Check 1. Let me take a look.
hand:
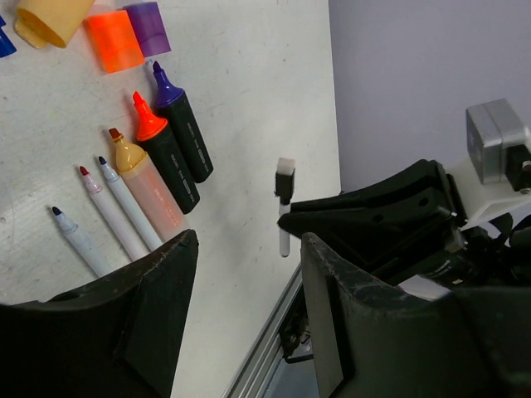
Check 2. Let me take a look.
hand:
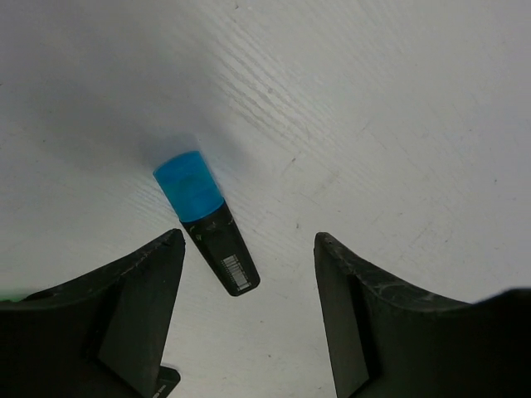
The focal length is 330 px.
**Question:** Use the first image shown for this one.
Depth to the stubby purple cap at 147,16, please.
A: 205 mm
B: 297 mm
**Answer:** A

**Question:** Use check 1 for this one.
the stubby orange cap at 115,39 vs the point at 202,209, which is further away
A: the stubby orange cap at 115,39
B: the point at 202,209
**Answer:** B

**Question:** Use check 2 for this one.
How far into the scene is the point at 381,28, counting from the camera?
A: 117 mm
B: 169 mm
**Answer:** B

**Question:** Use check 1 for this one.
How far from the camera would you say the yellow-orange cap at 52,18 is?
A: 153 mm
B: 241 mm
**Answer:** A

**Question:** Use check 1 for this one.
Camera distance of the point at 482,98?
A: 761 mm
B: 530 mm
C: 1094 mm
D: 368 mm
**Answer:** B

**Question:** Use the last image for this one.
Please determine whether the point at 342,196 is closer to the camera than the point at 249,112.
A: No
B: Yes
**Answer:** A

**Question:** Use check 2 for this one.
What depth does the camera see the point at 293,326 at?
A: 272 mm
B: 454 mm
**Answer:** A

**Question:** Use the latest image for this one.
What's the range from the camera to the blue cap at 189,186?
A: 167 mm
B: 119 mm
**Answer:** A

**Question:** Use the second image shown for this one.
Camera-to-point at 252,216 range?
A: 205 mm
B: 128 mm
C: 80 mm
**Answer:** A

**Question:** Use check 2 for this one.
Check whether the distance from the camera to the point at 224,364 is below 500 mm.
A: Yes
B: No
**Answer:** A

